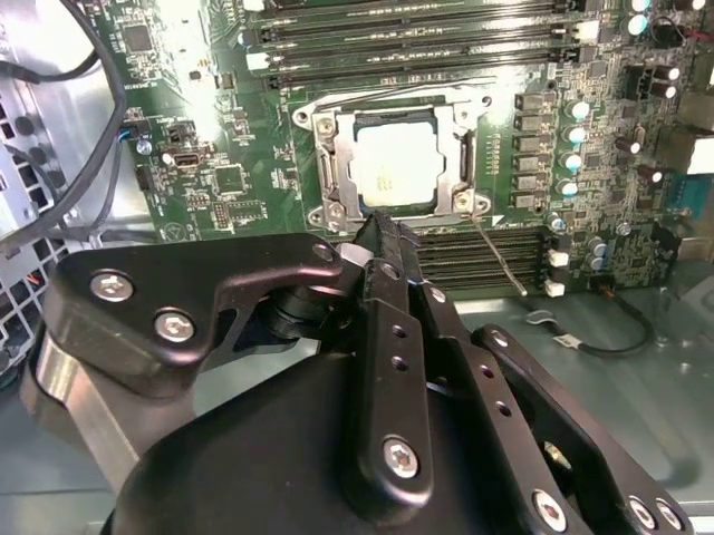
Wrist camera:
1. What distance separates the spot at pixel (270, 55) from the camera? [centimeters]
The camera is 20.5 centimeters from the spot at pixel (270, 55).
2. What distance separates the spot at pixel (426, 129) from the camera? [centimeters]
The camera is 22.2 centimeters from the spot at pixel (426, 129).
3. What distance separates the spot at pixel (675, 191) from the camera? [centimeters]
The camera is 23.7 centimeters from the spot at pixel (675, 191).
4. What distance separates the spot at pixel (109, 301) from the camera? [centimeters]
The camera is 6.7 centimeters from the spot at pixel (109, 301).
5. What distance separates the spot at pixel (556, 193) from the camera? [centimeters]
The camera is 24.4 centimeters from the spot at pixel (556, 193).
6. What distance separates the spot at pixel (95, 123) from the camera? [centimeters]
The camera is 24.5 centimeters from the spot at pixel (95, 123).
